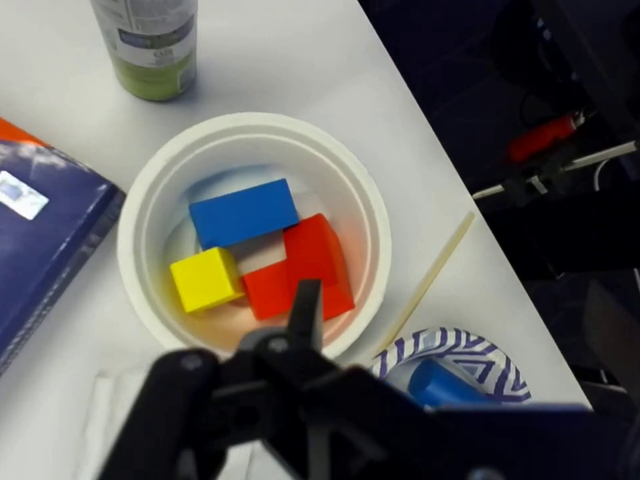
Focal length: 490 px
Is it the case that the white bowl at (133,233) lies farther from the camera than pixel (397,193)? no
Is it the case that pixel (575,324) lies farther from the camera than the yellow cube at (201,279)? yes
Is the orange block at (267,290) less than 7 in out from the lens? no
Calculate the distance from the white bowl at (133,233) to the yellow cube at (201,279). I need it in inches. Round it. 2 in
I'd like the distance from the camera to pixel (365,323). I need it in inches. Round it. 12 in
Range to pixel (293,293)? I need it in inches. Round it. 12 in
